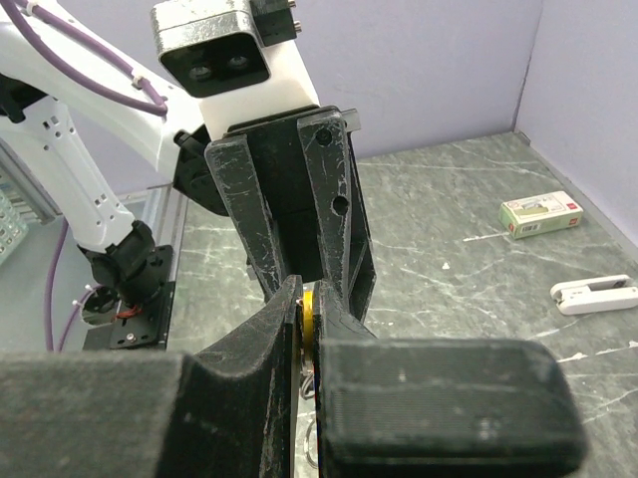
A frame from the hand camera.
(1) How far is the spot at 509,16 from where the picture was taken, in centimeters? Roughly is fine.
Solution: ~71 cm
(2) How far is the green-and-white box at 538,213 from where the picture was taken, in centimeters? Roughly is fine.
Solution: ~62 cm
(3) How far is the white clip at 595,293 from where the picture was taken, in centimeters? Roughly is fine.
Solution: ~52 cm
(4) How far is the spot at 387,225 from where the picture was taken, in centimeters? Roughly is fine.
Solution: ~69 cm
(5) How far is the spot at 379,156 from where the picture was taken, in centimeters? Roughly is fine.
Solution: ~84 cm
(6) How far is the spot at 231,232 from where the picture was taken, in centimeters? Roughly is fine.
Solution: ~72 cm
